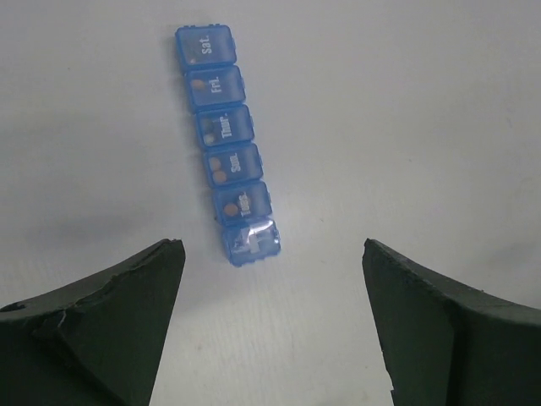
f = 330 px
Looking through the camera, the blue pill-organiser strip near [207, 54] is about 22.7 centimetres away.
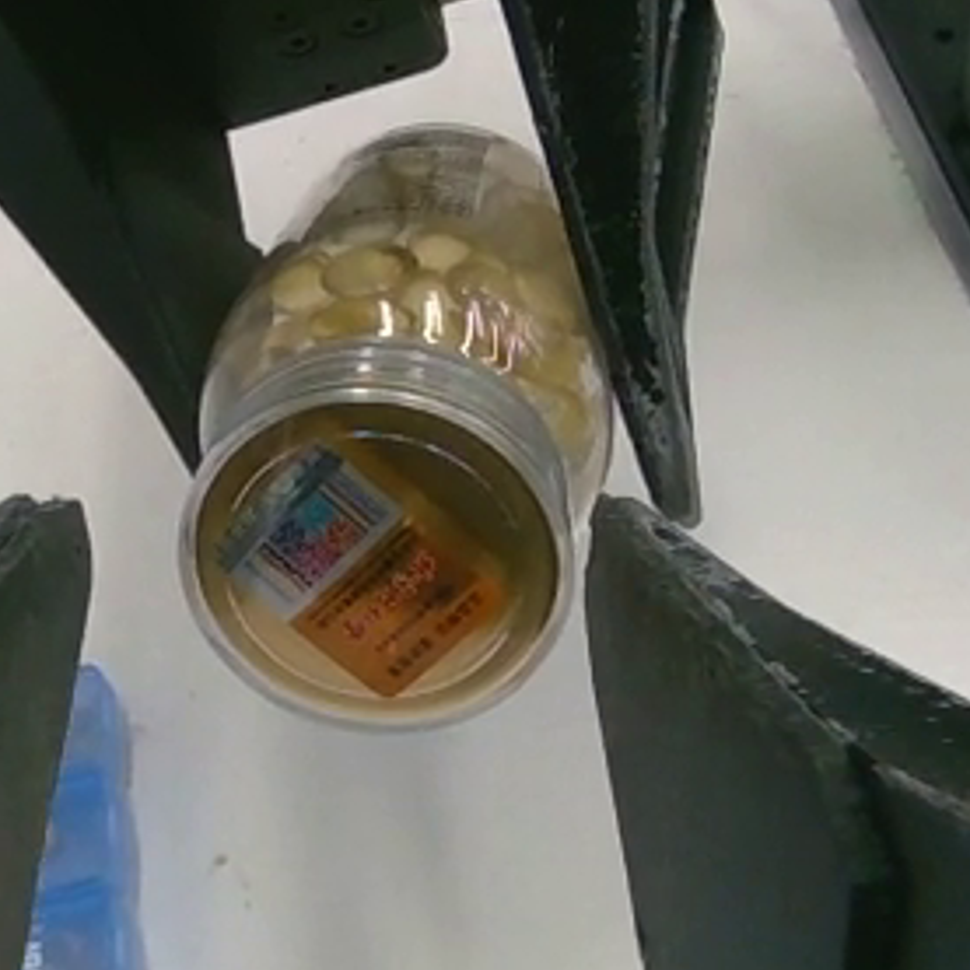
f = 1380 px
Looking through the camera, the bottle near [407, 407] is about 13.2 centimetres away.
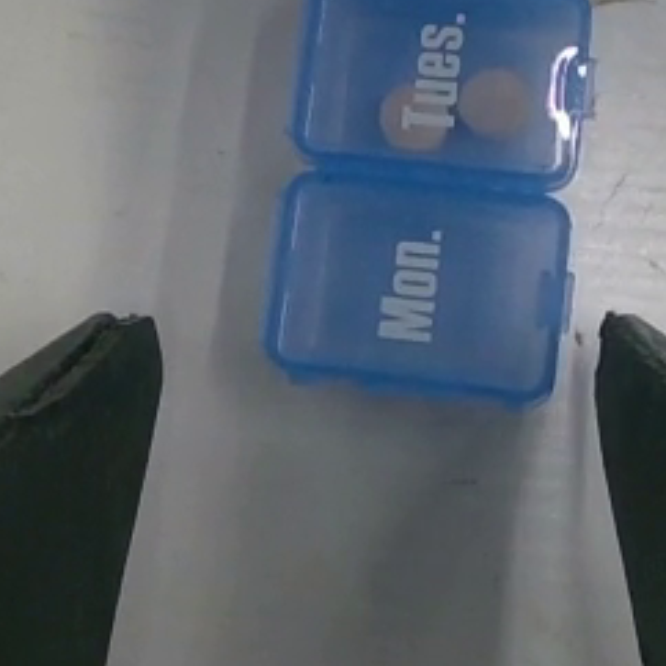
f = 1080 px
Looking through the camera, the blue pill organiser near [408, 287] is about 14.4 centimetres away.
